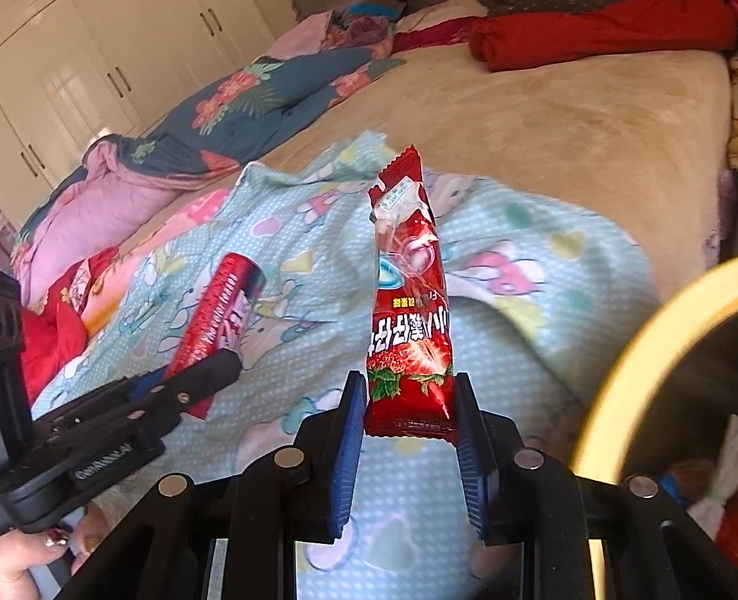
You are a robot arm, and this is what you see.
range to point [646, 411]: 134 mm
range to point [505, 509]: 64 mm
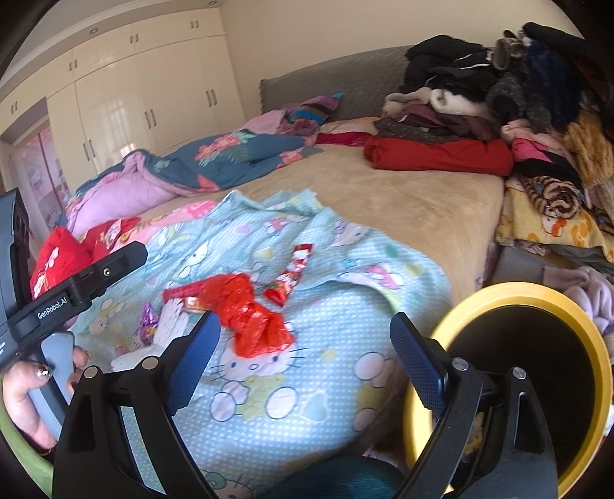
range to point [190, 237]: 479 mm
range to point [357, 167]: 785 mm
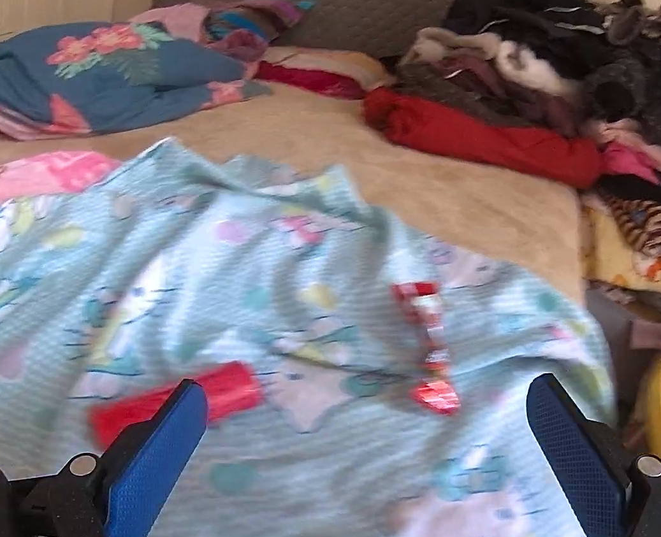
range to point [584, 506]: 62 mm
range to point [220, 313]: 278 mm
